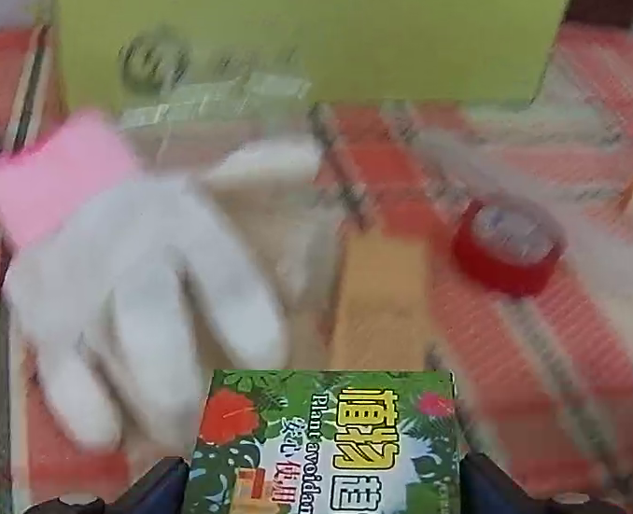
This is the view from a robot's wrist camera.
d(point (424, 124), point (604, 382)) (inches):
7.2
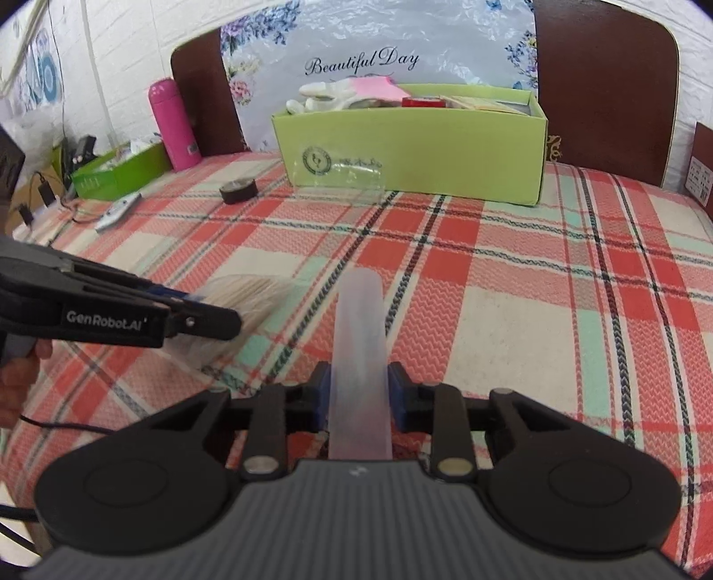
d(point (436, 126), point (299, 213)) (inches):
6.2
